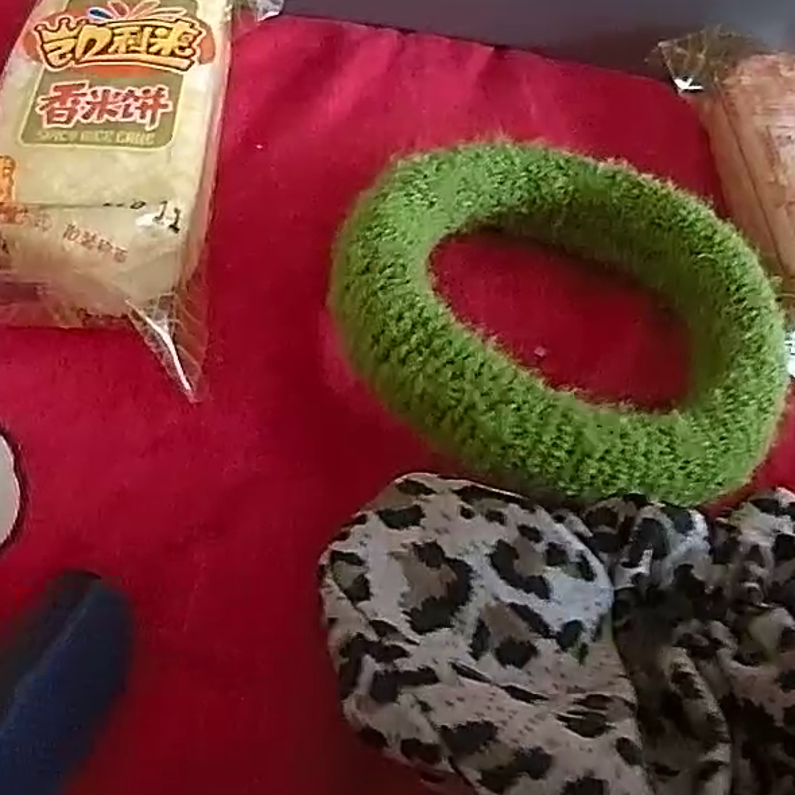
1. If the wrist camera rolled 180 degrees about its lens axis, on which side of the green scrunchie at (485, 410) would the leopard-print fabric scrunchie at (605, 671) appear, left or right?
left
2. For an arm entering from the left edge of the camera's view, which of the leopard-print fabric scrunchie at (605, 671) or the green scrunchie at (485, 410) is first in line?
the green scrunchie
